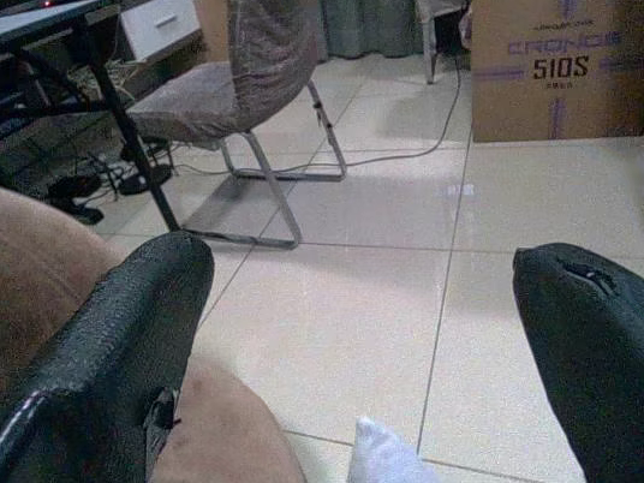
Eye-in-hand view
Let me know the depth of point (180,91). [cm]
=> 134.8 cm.
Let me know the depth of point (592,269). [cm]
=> 8.1 cm.
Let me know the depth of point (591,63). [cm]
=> 138.3 cm.
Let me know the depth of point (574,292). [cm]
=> 7.9 cm.
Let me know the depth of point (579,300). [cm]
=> 7.8 cm.
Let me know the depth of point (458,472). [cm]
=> 81.5 cm.
